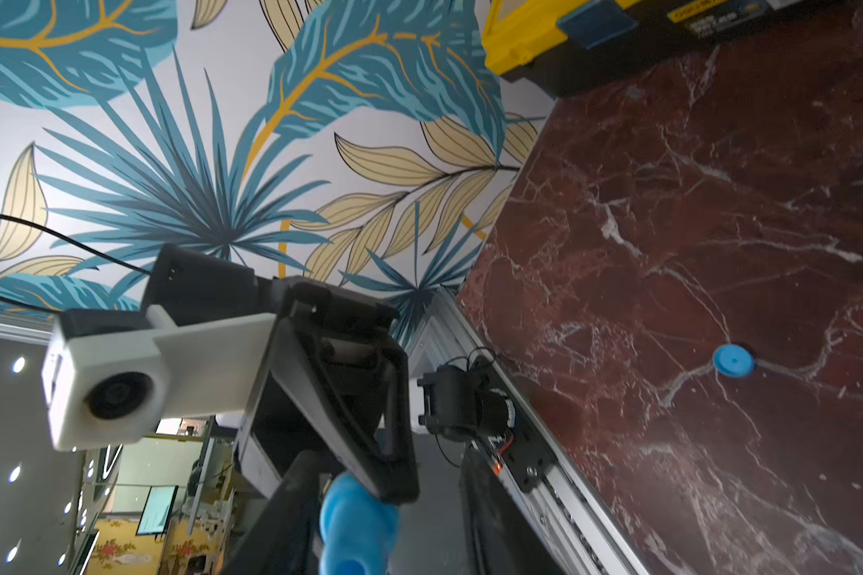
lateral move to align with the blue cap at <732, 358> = Right: 31.6 centimetres.
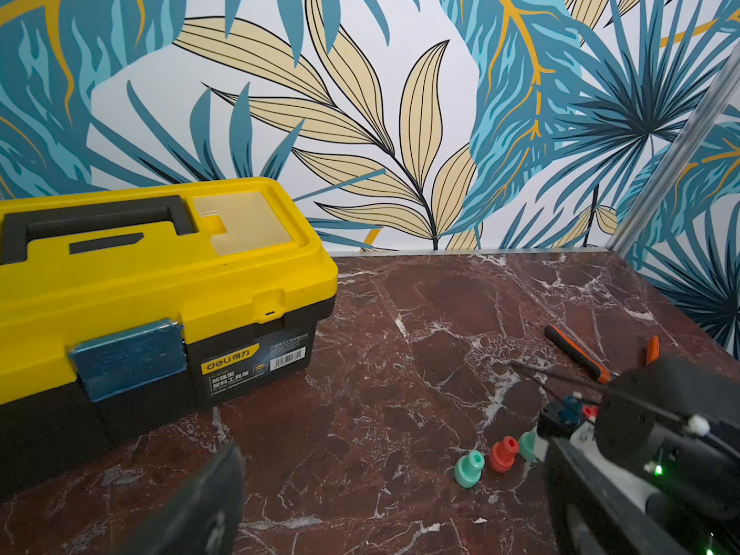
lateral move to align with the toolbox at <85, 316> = Left: 21.2 centimetres.
